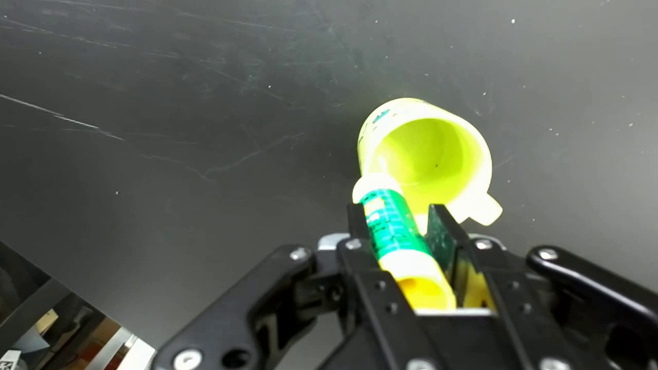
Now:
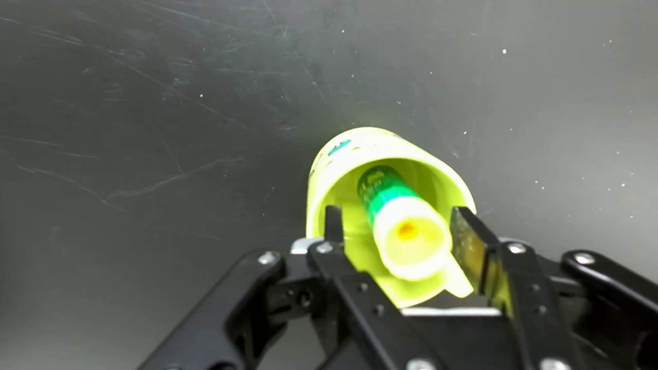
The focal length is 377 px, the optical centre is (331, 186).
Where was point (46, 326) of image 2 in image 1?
[167, 276]
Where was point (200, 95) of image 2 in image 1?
[269, 86]
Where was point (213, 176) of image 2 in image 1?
[283, 149]
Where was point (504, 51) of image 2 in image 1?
[513, 21]
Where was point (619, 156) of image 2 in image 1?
[626, 100]
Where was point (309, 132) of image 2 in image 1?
[355, 107]
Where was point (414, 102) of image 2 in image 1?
[439, 72]
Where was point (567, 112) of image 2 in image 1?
[573, 66]
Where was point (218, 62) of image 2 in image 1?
[280, 59]
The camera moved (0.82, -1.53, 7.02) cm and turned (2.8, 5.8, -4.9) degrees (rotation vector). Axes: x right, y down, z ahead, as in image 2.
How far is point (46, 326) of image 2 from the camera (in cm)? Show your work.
In image 1: (167, 276)
Lens distortion: small
Corrected for the turn = (167, 276) rotated by (-2.8, -5.8, 4.9) degrees = (108, 284)
Shift in x = 108 − 46 = 62 px
Pixels from centre = 108 − 331 = -223 px
Depth = (focal length × move right − pixels from centre × move ahead) / shift = (377 × 0.82 − (-223) × 7.02) / 62 = (309.14 − (-1565.46)) / 62 = 1874.6 / 62 = 30.2 cm
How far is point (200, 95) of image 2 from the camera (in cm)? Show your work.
In image 1: (269, 86)
Lens distortion: small
Corrected for the turn = (269, 86) rotated by (-2.8, -5.8, 4.9) degrees = (238, 97)
Shift in x = 238 − 200 = 38 px
Pixels from centre = 238 − 331 = -93 px
Depth = (focal length × move right − pixels from centre × move ahead) / shift = (377 × 0.82 − (-93) × 7.02) / 38 = (309.14 − (-652.86)) / 38 = 962 / 38 = 25.3 cm
